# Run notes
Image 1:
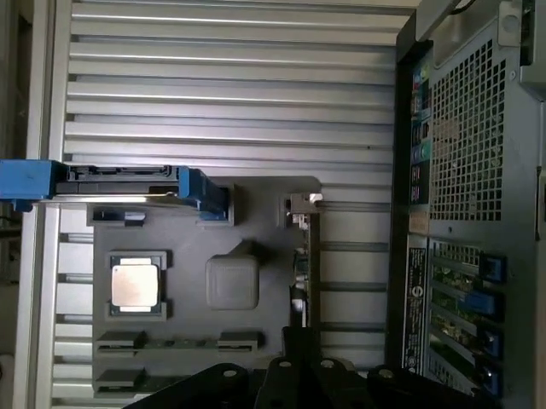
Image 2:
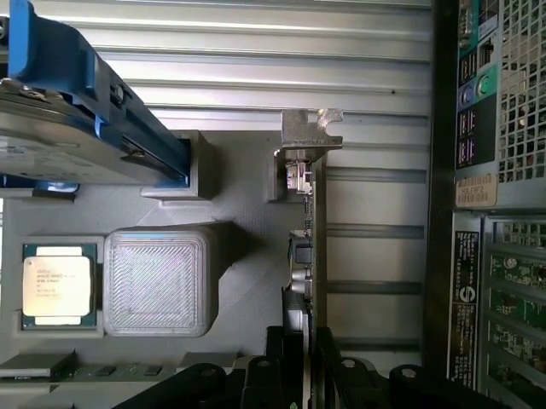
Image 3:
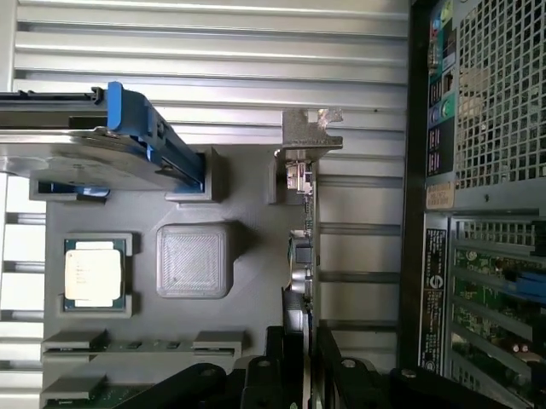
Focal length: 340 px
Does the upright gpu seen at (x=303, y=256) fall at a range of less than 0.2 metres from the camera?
Yes
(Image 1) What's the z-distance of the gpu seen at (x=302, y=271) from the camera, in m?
0.254 metres
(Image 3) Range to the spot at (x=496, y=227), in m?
0.207 metres
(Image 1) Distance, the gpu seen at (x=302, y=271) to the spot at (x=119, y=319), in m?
0.182 metres
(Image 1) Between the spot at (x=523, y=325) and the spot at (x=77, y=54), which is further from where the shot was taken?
The spot at (x=77, y=54)
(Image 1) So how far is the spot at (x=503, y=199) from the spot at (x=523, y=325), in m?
0.066 metres
